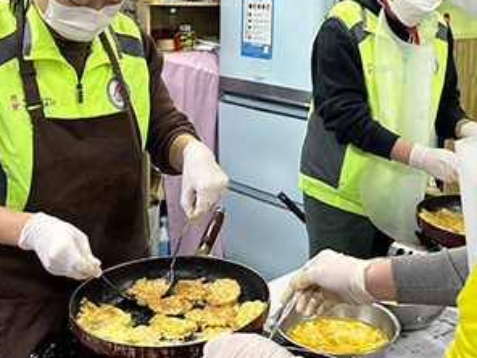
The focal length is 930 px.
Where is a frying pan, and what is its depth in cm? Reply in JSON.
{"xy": [145, 313], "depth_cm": 145.6}
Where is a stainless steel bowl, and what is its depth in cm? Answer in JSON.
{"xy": [355, 313], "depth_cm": 146.5}
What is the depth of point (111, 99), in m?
1.565
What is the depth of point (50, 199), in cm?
147.7
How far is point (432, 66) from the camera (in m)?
2.123
